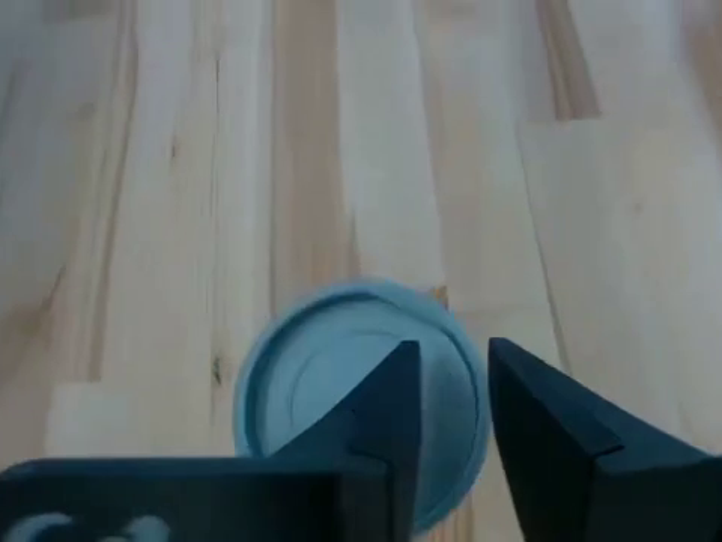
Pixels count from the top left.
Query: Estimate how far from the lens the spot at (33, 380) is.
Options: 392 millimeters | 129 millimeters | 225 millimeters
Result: 225 millimeters
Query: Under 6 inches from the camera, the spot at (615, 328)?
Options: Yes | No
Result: No
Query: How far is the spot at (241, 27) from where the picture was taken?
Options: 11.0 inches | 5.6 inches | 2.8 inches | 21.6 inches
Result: 11.0 inches
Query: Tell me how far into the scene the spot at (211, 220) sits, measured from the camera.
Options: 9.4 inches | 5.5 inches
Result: 9.4 inches
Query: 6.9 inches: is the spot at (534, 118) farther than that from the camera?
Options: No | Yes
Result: Yes
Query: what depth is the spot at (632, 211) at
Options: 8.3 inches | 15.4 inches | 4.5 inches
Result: 8.3 inches
